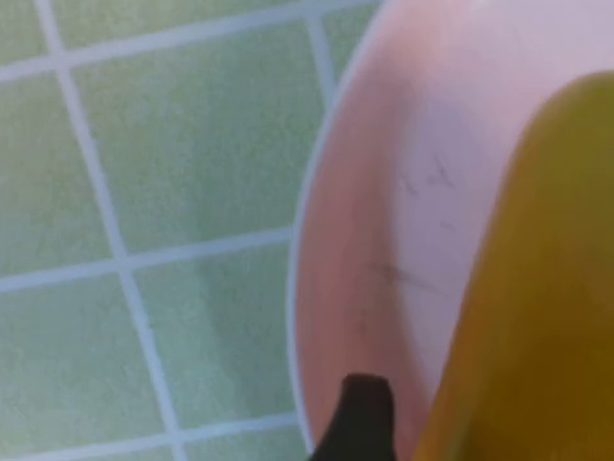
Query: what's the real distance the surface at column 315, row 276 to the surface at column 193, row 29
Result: 5.2cm
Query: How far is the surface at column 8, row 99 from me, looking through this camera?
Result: 15.9cm
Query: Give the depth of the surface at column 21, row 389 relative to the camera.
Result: 17.3cm
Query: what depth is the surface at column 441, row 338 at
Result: 15.8cm
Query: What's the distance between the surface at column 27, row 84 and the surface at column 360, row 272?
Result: 7.5cm
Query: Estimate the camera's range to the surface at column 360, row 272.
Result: 15.3cm
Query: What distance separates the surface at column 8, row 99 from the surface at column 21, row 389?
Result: 6.2cm
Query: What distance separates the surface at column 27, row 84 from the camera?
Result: 15.8cm
